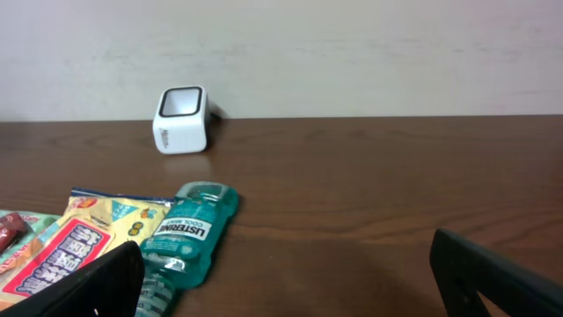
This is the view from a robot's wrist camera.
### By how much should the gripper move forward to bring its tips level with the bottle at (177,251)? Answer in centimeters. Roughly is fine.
13 centimetres

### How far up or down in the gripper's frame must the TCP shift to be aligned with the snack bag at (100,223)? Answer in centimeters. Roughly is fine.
12 centimetres down

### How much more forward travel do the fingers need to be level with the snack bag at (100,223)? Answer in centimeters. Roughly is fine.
17 centimetres

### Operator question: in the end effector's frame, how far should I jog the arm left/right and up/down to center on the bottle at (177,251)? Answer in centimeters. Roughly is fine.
9 centimetres left, then 12 centimetres down

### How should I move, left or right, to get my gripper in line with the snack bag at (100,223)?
Left

